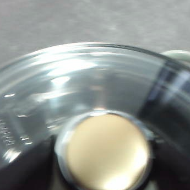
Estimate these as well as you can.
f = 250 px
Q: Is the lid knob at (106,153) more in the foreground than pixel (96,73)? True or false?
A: True
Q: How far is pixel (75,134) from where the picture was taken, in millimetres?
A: 110mm
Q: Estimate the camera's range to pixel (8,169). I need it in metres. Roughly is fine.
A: 0.09m
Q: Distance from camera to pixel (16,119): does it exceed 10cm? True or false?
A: True
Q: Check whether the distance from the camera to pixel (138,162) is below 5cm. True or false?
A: False
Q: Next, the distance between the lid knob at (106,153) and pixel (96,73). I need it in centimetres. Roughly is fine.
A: 9cm
